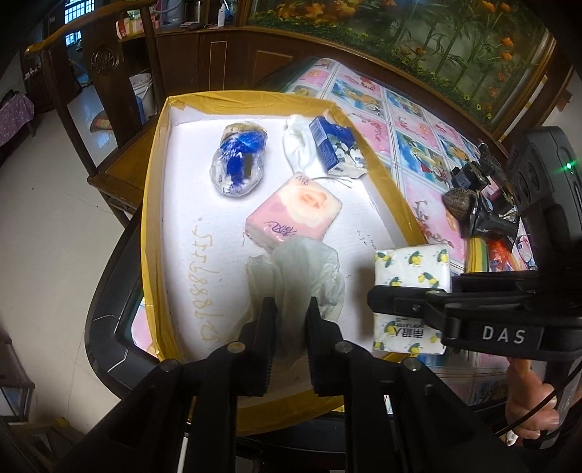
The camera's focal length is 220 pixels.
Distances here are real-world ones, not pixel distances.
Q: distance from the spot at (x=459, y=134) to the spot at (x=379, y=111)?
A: 418 mm
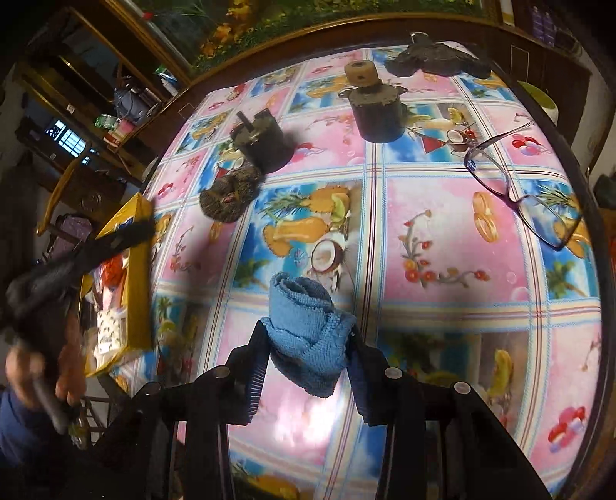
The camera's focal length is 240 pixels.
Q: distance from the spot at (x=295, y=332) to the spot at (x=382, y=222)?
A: 145 mm
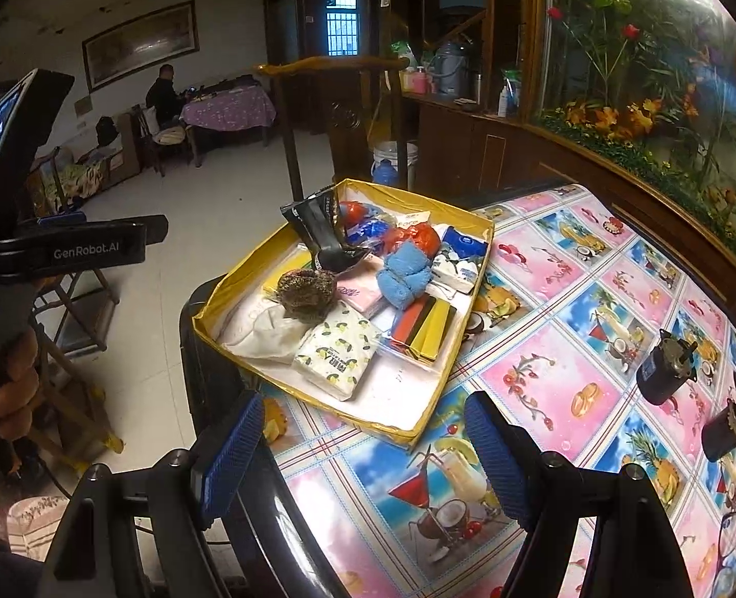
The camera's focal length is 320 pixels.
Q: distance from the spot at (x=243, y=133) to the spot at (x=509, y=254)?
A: 4068 mm
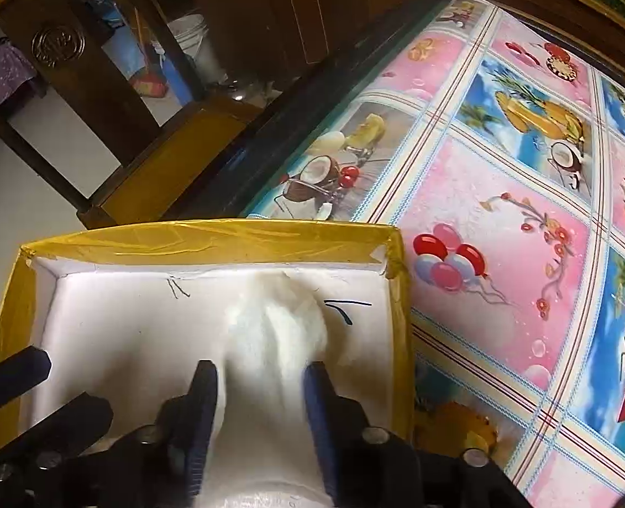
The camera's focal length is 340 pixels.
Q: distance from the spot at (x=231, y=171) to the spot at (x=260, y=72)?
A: 1424 mm
